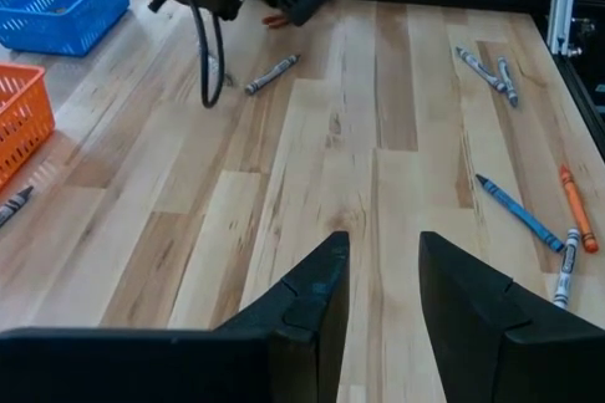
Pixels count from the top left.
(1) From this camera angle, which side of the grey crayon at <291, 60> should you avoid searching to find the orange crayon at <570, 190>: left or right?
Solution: left
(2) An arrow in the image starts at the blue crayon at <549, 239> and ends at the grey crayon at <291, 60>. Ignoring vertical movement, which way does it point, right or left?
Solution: left
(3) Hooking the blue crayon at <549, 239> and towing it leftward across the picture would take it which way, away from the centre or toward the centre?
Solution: toward the centre
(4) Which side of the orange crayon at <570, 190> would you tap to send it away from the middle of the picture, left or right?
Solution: left
